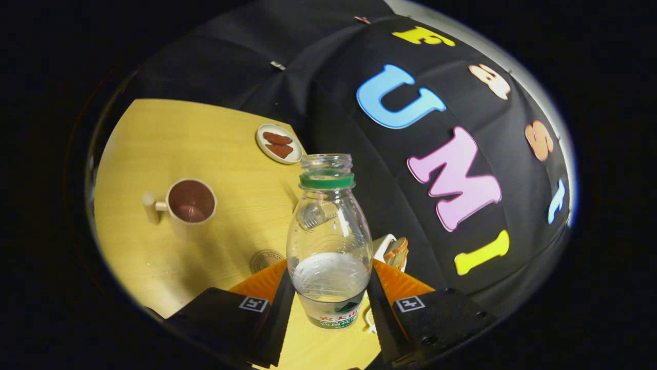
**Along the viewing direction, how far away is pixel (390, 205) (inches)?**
23.8 inches

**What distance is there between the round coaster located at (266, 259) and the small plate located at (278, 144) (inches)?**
20.1 inches

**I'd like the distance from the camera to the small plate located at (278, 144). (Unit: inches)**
24.9 inches

